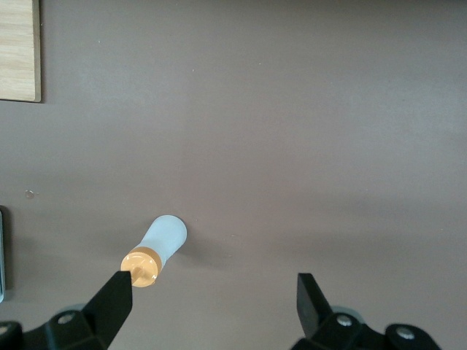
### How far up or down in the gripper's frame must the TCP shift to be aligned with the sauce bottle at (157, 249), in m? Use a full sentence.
In the end effector's frame, the vertical correction needed to align with the sauce bottle at (157, 249) is 0.075 m down.

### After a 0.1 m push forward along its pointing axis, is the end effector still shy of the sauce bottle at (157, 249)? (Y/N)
Y

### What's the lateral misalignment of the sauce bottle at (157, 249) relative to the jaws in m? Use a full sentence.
With respect to the gripper tips, the lateral displacement of the sauce bottle at (157, 249) is 0.101 m left.

